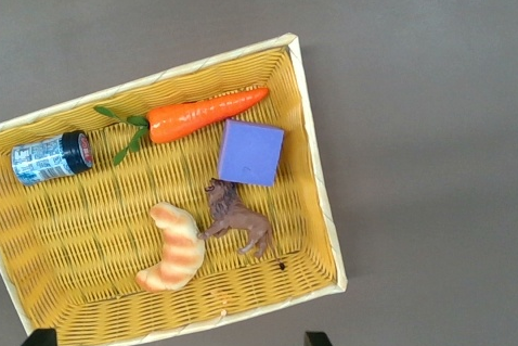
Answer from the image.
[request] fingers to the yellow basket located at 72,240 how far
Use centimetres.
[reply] 40.5
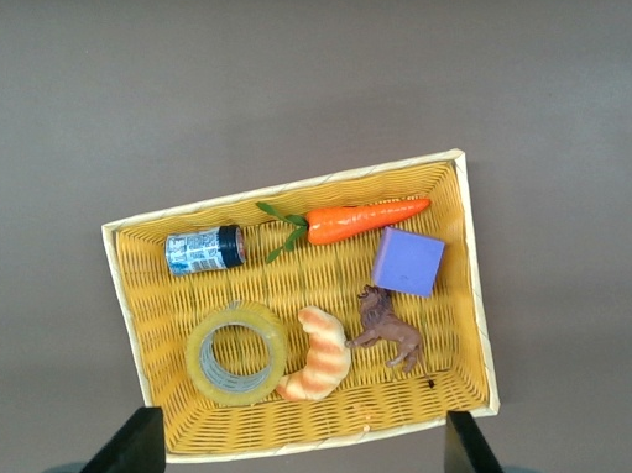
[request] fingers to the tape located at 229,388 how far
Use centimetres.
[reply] 40.3
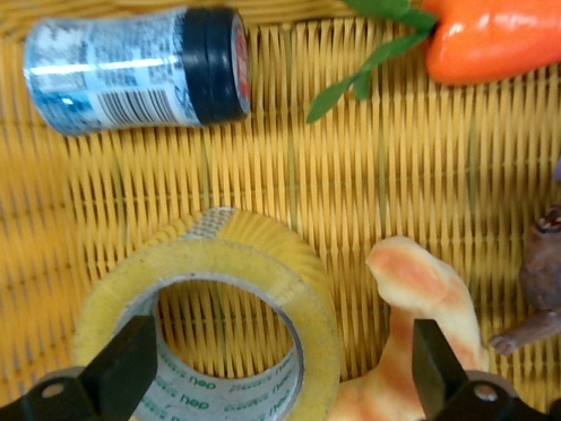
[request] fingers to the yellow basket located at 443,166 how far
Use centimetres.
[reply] 10.8
